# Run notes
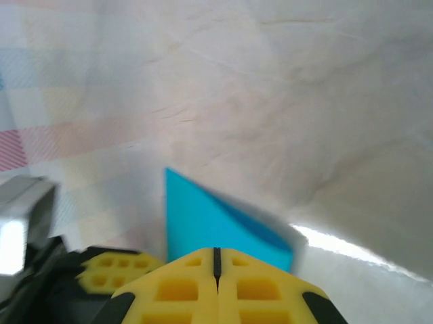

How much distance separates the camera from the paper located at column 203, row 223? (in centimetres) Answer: 15 cm.
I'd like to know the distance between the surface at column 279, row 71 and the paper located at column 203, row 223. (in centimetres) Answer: 9 cm.
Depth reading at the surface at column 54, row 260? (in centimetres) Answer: 18 cm.
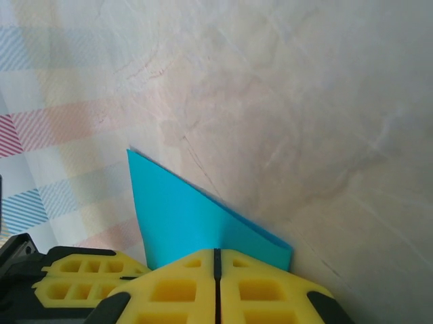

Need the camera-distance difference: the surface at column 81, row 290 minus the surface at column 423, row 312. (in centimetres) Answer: 9 cm.
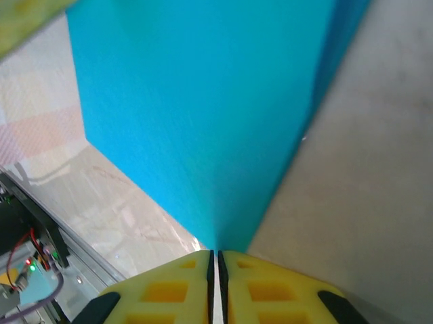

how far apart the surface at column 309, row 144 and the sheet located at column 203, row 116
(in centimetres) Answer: 3 cm.
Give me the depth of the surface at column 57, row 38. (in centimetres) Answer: 11 cm.
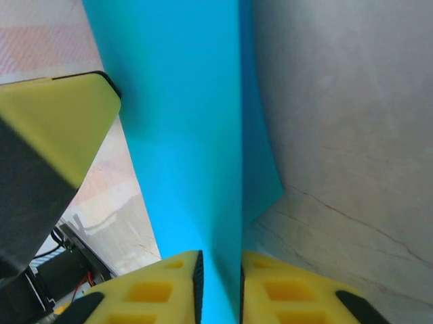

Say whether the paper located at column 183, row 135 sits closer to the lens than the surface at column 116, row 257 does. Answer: Yes.
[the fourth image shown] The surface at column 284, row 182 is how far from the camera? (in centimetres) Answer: 8 cm.
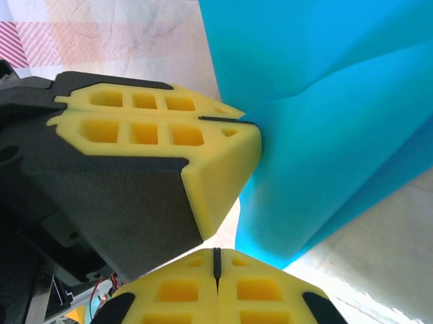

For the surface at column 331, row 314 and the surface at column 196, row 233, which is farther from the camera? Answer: The surface at column 196, row 233.
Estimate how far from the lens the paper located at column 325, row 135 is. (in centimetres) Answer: 8 cm.
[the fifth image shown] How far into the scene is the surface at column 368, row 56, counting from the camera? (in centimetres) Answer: 7 cm.
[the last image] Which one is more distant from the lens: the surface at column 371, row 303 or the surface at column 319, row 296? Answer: The surface at column 371, row 303.
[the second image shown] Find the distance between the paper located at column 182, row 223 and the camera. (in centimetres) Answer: 11 cm.
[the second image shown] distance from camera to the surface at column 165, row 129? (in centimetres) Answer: 10 cm.
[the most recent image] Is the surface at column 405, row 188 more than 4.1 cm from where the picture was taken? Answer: Yes.
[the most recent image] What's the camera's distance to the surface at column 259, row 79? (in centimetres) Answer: 9 cm.
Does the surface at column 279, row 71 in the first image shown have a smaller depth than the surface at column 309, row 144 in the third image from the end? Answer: No.
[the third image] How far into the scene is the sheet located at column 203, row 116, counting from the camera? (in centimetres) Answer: 7 cm.
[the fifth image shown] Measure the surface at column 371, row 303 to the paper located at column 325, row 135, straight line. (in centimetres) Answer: 6 cm.
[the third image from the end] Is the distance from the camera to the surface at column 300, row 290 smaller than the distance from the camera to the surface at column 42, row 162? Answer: Yes.
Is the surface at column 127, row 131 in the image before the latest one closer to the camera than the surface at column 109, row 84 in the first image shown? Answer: Yes.
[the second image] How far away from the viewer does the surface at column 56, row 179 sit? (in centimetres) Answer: 33 cm.
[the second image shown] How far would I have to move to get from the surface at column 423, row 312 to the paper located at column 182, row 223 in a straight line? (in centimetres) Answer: 8 cm.
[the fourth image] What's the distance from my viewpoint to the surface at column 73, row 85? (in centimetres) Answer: 9 cm.
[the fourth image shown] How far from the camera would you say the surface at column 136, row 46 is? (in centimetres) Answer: 10 cm.
